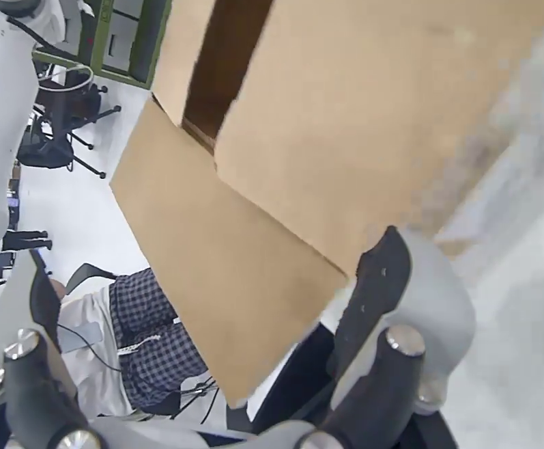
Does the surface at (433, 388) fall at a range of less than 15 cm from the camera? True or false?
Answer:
true
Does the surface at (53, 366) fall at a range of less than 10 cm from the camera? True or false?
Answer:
true
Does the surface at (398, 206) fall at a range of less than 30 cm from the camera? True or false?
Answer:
true
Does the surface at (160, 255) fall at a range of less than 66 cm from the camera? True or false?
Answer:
true
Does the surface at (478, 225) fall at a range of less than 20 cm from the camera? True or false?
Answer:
false
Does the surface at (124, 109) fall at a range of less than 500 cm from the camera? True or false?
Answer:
true
